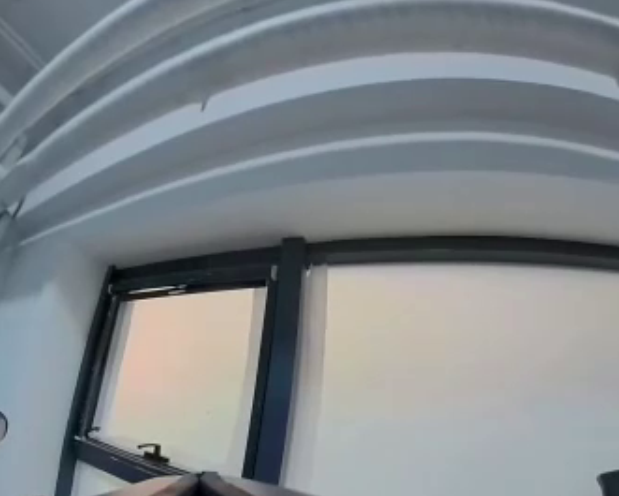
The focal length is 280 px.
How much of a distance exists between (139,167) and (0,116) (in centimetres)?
56.4

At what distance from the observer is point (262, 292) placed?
1000 mm

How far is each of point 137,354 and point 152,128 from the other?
35.16 inches

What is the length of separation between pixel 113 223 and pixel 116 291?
1.194ft

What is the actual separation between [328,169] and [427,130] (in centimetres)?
31.1

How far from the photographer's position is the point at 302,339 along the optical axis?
85.5 cm

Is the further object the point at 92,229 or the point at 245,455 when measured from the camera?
the point at 92,229

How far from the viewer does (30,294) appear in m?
0.859

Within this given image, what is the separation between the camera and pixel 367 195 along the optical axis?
0.839 metres

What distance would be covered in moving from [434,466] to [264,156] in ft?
3.362

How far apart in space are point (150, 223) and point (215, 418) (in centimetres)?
73.7

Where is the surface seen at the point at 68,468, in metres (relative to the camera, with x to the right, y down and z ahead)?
(-0.942, 0.876, 0.620)

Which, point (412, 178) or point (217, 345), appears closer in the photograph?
point (412, 178)

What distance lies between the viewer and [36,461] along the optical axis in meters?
0.520

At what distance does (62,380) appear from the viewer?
2.488 ft

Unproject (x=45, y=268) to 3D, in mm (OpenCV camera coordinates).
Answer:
(-1151, 13, 915)

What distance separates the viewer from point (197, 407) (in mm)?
818

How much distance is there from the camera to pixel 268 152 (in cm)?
92.4

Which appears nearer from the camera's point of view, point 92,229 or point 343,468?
point 343,468

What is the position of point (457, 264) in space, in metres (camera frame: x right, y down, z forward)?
(0.486, 0.035, 0.965)

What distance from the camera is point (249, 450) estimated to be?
0.654m
